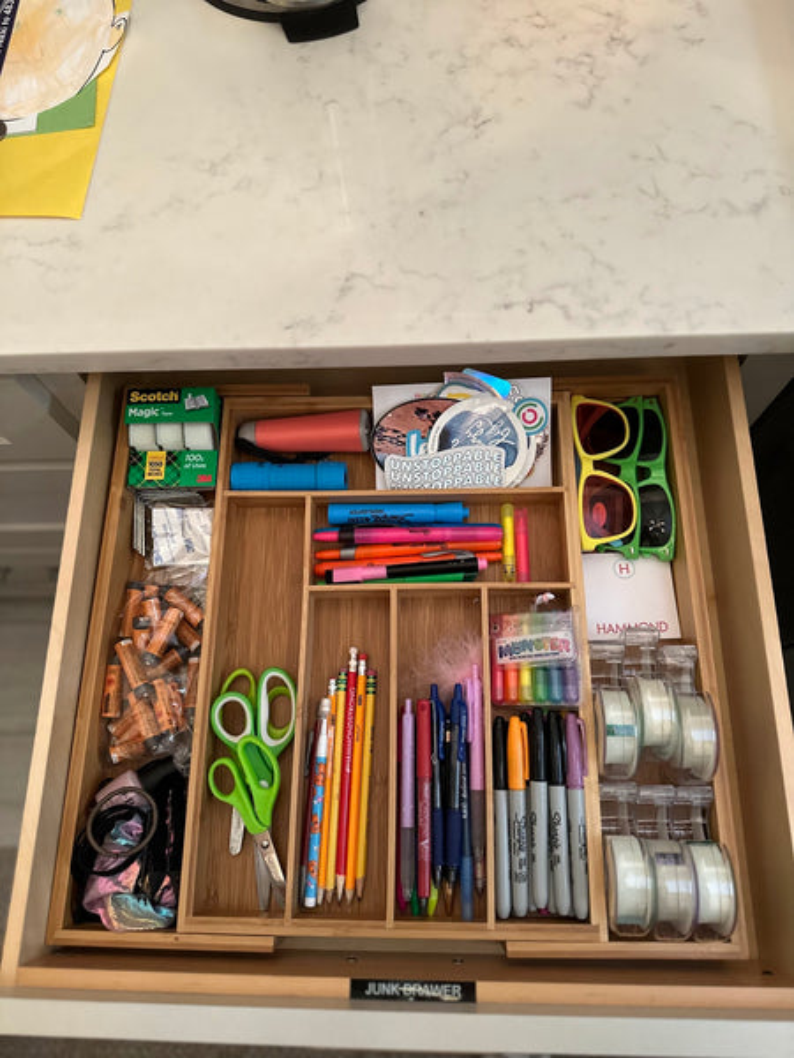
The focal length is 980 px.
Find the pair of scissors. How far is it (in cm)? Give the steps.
Position in the image: (256, 730)
Edges: (237, 854), (265, 669)
Apparent size = sqrt((265 - 237)**2 + (854 - 669)**2) = 187 px
Physical size ~ 13.9 cm
Distance = focal length * physical size / apparent size = 980 * 13.9 / 187 = 72.8 cm
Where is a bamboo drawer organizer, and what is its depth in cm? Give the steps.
Position in the image: (396, 646)
Edges: (62, 820), (703, 566)
Apparent size = sqrt((703 - 62)**2 + (820 - 566)**2) = 689 px
Physical size ~ 52.9 cm
Distance = focal length * physical size / apparent size = 980 * 52.9 / 689 = 75.2 cm
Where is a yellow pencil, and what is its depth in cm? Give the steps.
Position in the image: (355, 780)
Edges: (350, 900), (364, 655)
Apparent size = sqrt((364 - 350)**2 + (900 - 655)**2) = 245 px
Physical size ~ 17.7 cm
Distance = focal length * physical size / apparent size = 980 * 17.7 / 245 = 70.8 cm
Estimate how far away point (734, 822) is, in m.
0.682
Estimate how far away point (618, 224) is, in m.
0.658
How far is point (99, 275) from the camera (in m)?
0.672
